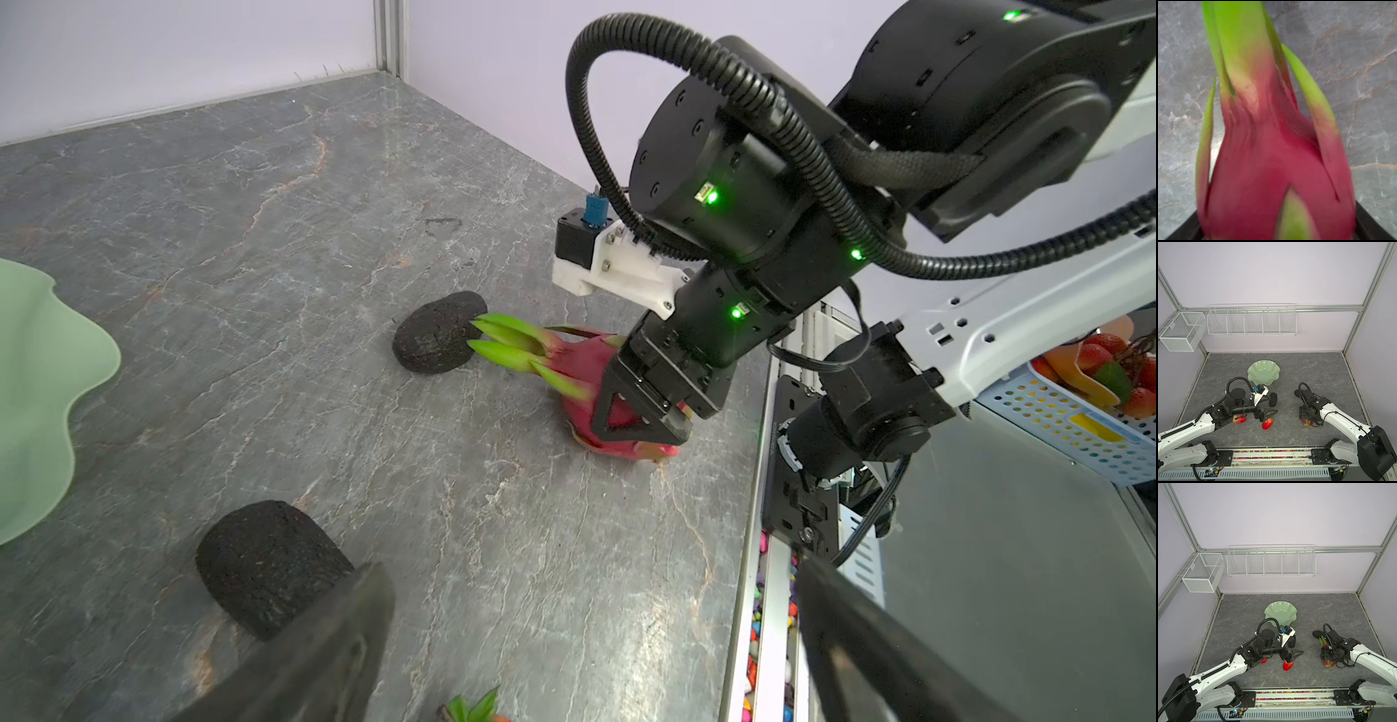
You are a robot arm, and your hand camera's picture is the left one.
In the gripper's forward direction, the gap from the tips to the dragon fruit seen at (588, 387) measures 19.3 centimeters.
